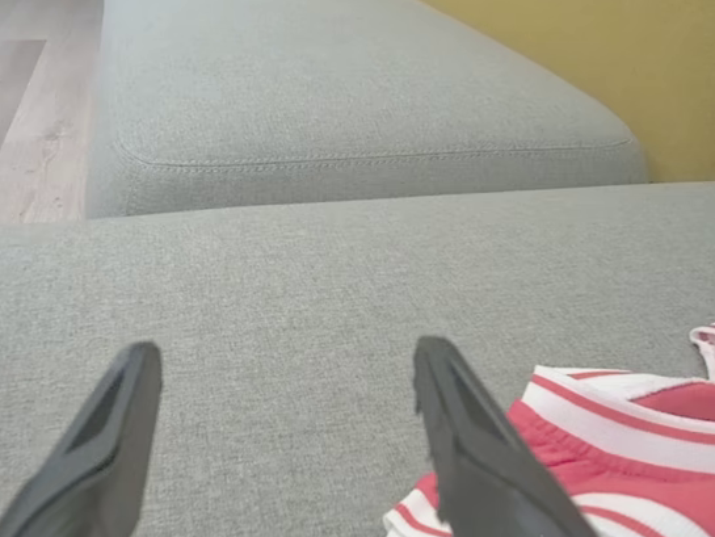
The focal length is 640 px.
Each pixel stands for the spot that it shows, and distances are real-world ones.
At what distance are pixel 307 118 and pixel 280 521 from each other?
18.05 inches

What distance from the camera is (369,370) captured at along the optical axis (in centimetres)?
26.4

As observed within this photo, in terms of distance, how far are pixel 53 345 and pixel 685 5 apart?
0.705 metres

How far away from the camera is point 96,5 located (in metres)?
2.561

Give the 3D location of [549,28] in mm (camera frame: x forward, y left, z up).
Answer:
(918, -257, 325)

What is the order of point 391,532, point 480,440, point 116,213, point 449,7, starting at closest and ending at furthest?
point 480,440 < point 391,532 < point 116,213 < point 449,7

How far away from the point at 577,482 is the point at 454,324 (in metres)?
0.098

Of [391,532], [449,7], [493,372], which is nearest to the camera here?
[391,532]

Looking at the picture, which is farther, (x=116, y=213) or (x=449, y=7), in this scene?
(x=449, y=7)

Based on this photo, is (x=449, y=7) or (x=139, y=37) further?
(x=449, y=7)

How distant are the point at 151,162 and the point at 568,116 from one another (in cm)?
42.0

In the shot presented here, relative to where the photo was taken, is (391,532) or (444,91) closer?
(391,532)

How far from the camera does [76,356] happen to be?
257mm

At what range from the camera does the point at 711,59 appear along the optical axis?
26.51 inches

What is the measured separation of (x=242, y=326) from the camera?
0.285m

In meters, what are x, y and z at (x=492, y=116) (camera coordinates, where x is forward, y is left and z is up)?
(0.655, -0.131, 0.148)

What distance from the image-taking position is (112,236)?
0.362 meters

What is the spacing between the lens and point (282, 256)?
345 mm

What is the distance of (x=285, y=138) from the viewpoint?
578 mm

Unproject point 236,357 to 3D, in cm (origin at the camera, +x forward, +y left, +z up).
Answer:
(26.5, 5.1, -3.8)

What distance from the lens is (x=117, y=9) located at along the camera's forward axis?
39.55 inches

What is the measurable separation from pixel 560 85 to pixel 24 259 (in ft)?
2.071

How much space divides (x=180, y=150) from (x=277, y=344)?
333 millimetres
